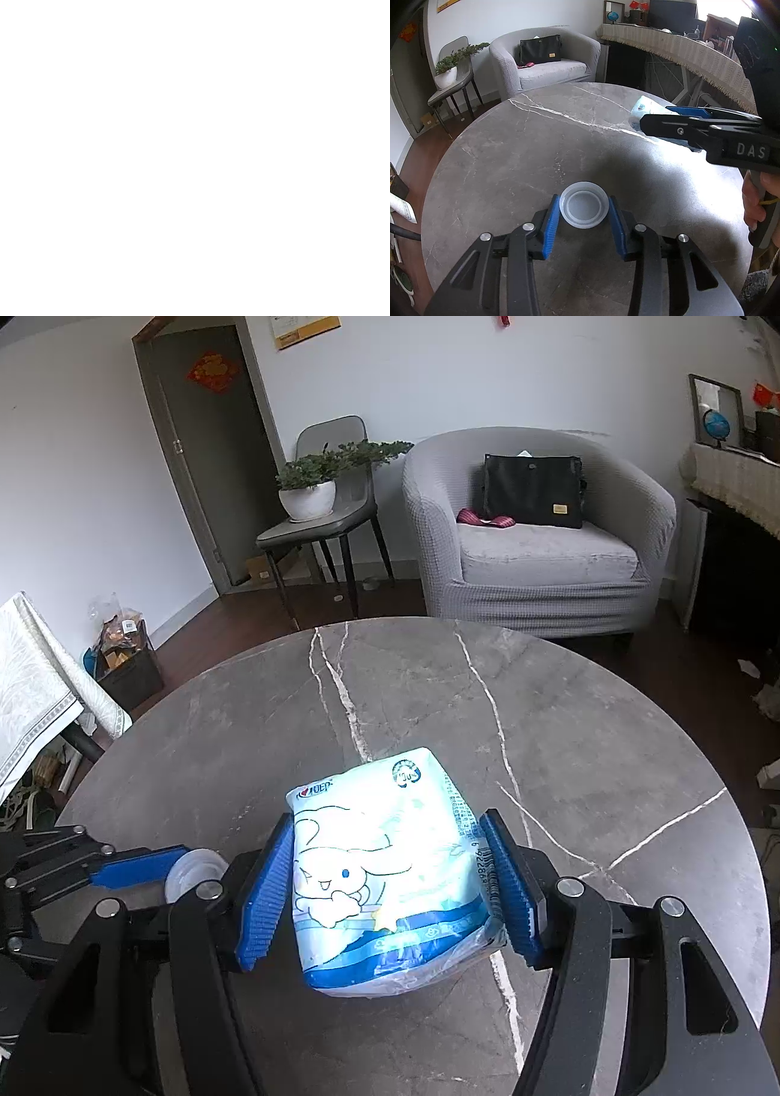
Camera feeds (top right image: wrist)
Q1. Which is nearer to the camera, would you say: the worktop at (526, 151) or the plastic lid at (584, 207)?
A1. plastic lid

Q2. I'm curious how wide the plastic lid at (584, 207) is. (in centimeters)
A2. 4.0

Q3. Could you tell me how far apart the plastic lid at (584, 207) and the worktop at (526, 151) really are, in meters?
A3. 0.094

